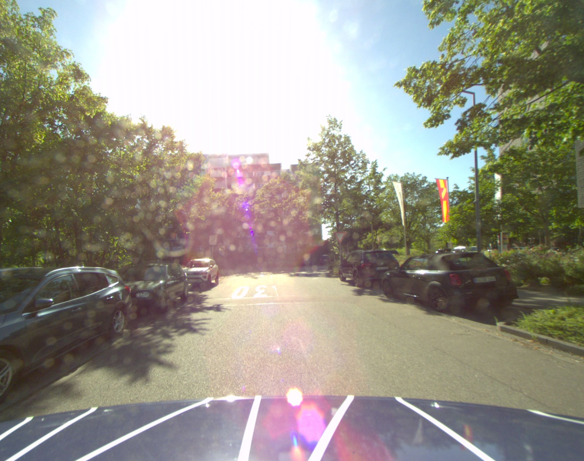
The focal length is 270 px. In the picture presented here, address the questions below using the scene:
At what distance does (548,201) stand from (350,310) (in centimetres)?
2138

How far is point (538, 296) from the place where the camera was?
8.87 meters

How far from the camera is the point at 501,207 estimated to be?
55.7 ft

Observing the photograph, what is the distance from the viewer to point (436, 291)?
276 inches

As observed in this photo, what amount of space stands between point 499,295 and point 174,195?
15452 mm

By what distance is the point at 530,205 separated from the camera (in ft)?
84.0

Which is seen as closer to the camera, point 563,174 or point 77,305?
point 77,305

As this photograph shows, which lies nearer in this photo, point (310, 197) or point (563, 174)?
point (310, 197)

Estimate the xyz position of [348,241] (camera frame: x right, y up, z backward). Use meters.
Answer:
(8.59, -1.87, -44.74)

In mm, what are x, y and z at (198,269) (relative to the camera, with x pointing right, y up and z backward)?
(-5095, -2102, -14090)

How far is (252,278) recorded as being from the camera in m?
19.1

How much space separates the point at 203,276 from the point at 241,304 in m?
5.12

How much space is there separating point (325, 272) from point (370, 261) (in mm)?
10403

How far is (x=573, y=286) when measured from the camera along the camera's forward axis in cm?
865

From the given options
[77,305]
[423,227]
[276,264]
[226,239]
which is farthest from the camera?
[423,227]

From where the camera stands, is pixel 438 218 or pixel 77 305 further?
pixel 438 218

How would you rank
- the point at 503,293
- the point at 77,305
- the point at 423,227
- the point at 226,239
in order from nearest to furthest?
the point at 77,305 < the point at 503,293 < the point at 226,239 < the point at 423,227

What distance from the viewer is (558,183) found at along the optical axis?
77.3 feet

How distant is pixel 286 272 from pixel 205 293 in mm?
12870

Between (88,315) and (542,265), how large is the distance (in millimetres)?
12642

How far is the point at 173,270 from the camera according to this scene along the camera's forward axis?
9.03 metres

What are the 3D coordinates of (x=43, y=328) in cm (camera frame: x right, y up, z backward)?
(-337, -131, -319)

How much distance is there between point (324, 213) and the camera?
790 inches
